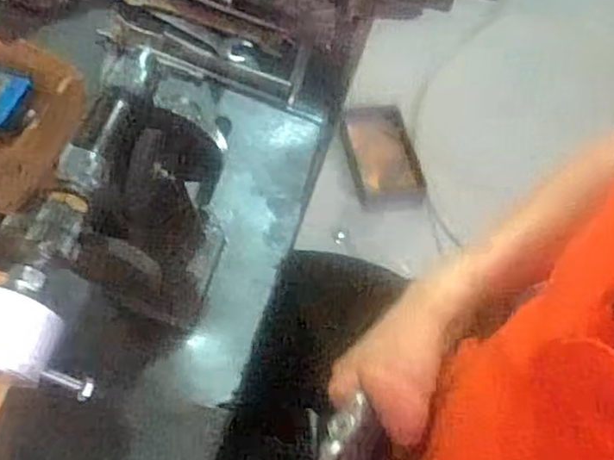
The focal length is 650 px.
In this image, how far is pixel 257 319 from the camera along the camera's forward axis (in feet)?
1.604

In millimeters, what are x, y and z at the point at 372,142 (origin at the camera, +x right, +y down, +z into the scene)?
(140, -187, 1377)

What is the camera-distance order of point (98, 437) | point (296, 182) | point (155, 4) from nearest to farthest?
point (98, 437) → point (296, 182) → point (155, 4)

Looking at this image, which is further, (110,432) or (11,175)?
(11,175)

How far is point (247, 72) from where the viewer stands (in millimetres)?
601

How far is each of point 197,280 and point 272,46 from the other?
256mm

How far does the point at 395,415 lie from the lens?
432 millimetres

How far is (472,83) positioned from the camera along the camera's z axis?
5.061 ft

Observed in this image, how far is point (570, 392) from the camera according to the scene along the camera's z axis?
0.278m

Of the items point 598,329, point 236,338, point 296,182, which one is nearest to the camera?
point 598,329

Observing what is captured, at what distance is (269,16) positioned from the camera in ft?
2.125

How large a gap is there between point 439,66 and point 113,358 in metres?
1.246

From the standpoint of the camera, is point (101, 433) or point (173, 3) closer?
point (101, 433)

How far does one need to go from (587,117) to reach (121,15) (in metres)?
1.305

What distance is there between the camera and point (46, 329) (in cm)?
29.0

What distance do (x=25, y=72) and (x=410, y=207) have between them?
0.848 m

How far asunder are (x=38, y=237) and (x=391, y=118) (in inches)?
46.74

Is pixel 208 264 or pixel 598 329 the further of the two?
pixel 208 264

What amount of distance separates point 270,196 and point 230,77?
0.134 meters

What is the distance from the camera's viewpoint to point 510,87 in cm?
157.7

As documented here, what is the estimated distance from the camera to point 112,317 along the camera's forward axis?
0.464 m

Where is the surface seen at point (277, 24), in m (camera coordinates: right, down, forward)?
(-0.030, -0.206, 0.647)

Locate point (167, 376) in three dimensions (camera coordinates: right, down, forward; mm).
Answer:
(-97, 102, 452)
